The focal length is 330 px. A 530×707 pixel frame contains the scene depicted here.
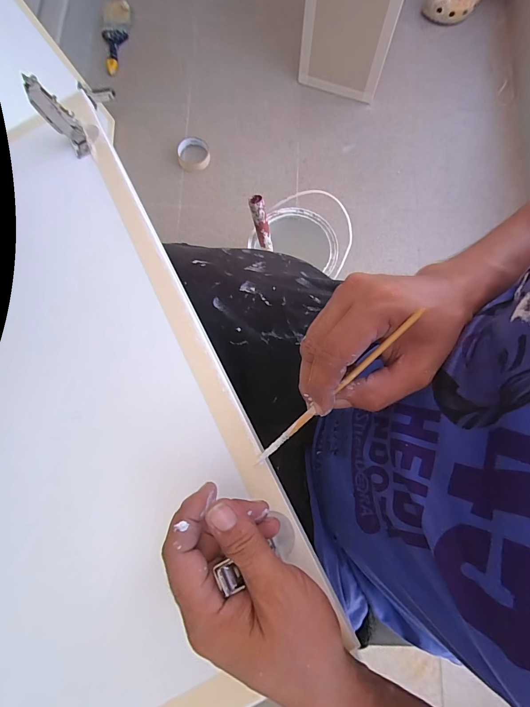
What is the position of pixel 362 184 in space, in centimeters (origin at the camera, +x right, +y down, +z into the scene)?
(25.3, -43.7, 86.5)

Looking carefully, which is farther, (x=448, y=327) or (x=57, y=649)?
(x=57, y=649)

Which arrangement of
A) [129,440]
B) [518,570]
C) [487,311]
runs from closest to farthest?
1. [518,570]
2. [487,311]
3. [129,440]

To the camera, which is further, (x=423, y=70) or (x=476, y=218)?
(x=423, y=70)

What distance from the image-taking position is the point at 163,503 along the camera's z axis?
48.7 centimetres

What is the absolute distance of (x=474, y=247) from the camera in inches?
11.20

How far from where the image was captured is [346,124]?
0.881 m

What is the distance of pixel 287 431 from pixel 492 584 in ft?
0.480

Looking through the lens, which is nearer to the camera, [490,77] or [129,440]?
[129,440]

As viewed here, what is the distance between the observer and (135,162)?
2.773ft

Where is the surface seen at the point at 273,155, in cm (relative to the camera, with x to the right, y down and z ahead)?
(2.2, -52.3, 88.1)

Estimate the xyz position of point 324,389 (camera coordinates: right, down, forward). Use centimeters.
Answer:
(3.9, 2.3, 21.9)

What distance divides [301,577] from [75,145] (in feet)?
1.718

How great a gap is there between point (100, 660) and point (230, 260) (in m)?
0.456

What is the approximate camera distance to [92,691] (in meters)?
0.331

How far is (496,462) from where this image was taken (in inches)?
7.14

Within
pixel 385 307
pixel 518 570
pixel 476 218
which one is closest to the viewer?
pixel 518 570

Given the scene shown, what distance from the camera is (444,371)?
0.759 ft

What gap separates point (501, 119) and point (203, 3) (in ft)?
2.893

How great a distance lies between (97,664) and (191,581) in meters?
0.284

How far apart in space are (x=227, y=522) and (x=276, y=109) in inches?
40.98

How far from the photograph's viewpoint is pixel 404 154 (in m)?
0.885

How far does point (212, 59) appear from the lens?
3.032 ft
